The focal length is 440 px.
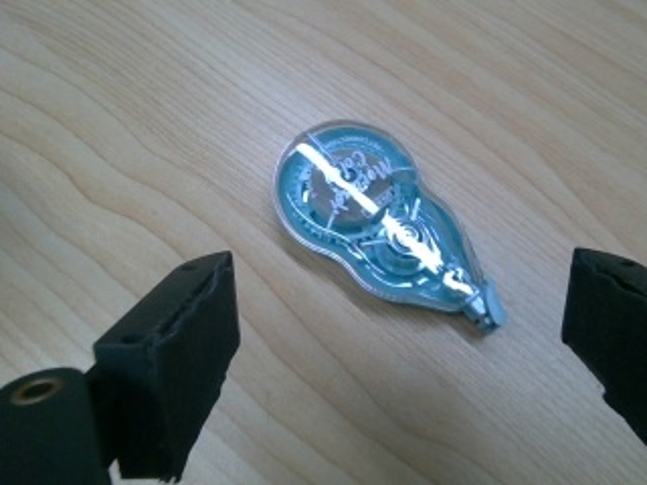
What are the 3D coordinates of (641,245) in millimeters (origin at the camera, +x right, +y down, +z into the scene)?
(119, 1, 153)

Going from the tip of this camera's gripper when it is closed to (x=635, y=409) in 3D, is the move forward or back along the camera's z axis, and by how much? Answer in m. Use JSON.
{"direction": "back", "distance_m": 0.043}

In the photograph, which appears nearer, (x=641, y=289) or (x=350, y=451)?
(x=641, y=289)

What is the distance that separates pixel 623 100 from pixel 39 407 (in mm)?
220

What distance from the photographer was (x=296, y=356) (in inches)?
5.59

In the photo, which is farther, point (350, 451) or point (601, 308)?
point (350, 451)

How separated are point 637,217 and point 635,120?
47 millimetres

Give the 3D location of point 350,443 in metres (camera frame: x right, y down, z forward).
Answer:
(0.008, 0.061, 0.132)

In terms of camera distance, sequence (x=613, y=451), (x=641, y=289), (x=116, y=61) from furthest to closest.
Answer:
(x=116, y=61) → (x=613, y=451) → (x=641, y=289)

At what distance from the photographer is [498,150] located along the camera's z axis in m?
0.170

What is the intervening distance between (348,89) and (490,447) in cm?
14.3

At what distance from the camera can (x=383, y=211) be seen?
144 mm

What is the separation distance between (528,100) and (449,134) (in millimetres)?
40

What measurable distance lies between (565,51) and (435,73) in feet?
0.205

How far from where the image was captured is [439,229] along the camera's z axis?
142 millimetres

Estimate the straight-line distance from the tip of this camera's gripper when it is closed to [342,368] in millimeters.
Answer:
46

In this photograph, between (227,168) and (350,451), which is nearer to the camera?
(350,451)

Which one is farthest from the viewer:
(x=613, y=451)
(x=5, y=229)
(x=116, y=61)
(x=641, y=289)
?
(x=116, y=61)

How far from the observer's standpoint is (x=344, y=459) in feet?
0.428

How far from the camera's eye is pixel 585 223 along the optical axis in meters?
0.157

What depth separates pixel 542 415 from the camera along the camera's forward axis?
133 millimetres

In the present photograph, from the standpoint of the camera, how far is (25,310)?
0.492 ft

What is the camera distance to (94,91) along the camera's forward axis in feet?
0.605

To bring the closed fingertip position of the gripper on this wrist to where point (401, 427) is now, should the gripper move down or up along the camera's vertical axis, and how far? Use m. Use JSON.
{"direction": "down", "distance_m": 0.050}

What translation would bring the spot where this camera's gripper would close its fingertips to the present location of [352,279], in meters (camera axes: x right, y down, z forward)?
(-0.009, 0.006, 0.040)

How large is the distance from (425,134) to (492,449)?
0.381ft

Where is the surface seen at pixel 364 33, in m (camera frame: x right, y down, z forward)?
(0.019, -0.093, 0.195)
